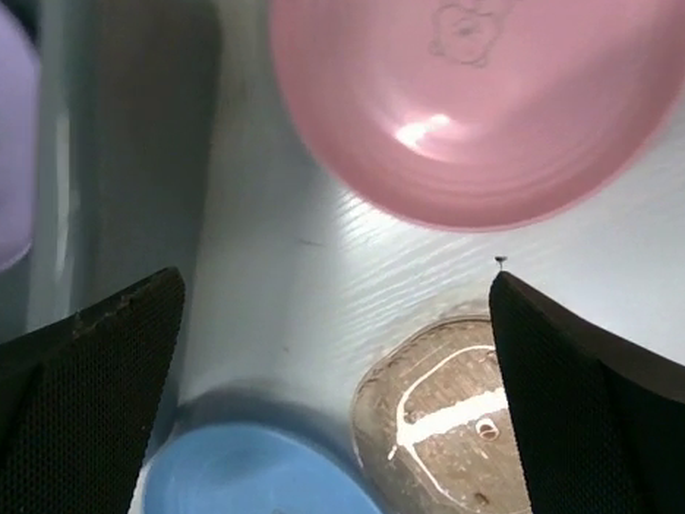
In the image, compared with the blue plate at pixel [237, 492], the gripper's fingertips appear higher.
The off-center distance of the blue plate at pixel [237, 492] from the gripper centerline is 7.7 cm to the left.
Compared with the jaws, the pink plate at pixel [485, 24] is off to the right.
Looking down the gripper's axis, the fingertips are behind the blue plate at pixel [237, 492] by 2.2 cm.
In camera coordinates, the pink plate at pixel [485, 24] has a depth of 28.0 cm.
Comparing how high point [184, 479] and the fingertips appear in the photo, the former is lower.
